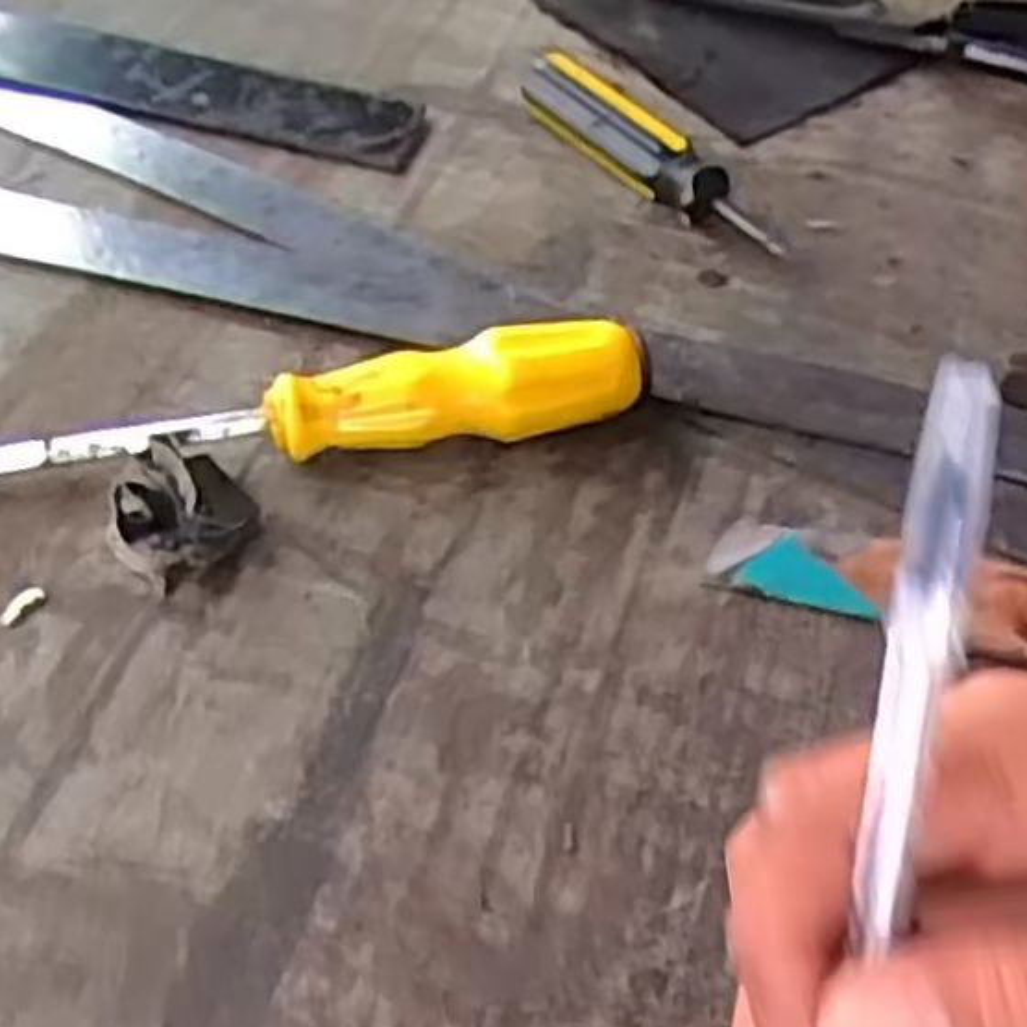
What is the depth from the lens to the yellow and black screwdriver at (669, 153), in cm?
43.4
